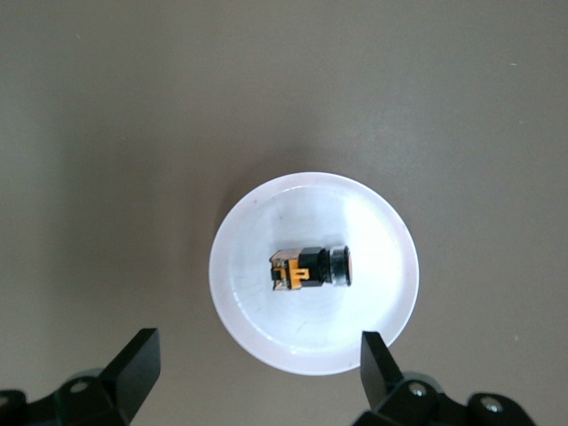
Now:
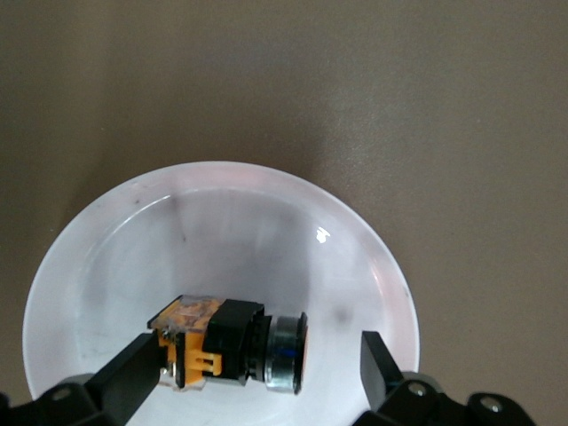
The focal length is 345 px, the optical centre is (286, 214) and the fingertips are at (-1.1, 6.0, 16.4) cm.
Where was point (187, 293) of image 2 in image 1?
[283, 248]
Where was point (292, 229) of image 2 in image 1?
[336, 203]
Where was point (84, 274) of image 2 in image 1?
[233, 244]
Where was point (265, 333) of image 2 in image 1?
[328, 257]
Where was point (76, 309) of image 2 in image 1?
[230, 264]
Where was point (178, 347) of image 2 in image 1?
[286, 268]
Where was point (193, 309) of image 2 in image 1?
[288, 254]
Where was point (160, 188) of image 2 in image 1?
[265, 193]
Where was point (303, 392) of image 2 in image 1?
[353, 285]
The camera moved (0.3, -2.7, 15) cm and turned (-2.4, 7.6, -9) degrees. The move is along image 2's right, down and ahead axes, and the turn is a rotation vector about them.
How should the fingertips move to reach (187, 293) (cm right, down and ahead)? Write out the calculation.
In image 1: (283, 248)
Lens distortion: small
With the camera's turn undone = (283, 248) rotated by (2.4, -7.6, 9) degrees = (233, 229)
Parallax in y = 229 − 293 = -64 px
Pixels from centre = 229 − 214 = 15 px
Depth = (focal length × move down − pixels from centre × move ahead) ÷ parallax = (345 × (-2.7) − 15 × 15) ÷ (-64) = (-931.5 − 225) ÷ (-64) = -1156.5 ÷ (-64) = 18.1 cm
Right of the camera = (x − centre x) × depth ÷ focal length = (187 − 286) × 18.1 ÷ 345 = -5.2 cm
Down from the camera = (y − centre y) × depth ÷ focal length = (293 − 214) × 18.1 ÷ 345 = 4.1 cm
From the fingertips = (right, down, depth) − fingertips = (-5.2, 4.1, 18.1) − (-1.1, 6.0, 16.4) = (-4.1, -1.9, 1.7) cm
Between the fingers? no
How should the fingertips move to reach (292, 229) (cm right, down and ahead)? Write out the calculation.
In image 1: (336, 203)
Lens distortion: small
With the camera's turn undone = (336, 203) rotated by (2.4, -7.6, 9) degrees = (292, 193)
Parallax in y = 193 − 229 = -36 px
Pixels from centre = 193 − 214 = -21 px
Depth = (focal length × move down − pixels from centre × move ahead) ÷ parallax = (345 × (-2.7) − (-21) × 15) ÷ (-36) = (-931.5 − (-315)) ÷ (-36) = -616.5 ÷ (-36) = 17.1 cm
Right of the camera = (x − centre x) × depth ÷ focal length = (292 − 286) × 17.1 ÷ 345 = 0.3 cm
Down from the camera = (y − centre y) × depth ÷ focal length = (229 − 214) × 17.1 ÷ 345 = 0.7 cm
From the fingertips = (right, down, depth) − fingertips = (0.3, 0.7, 17.1) − (-1.1, 6.0, 16.4) = (1.4, -5.3, 0.7) cm
Between the fingers? no
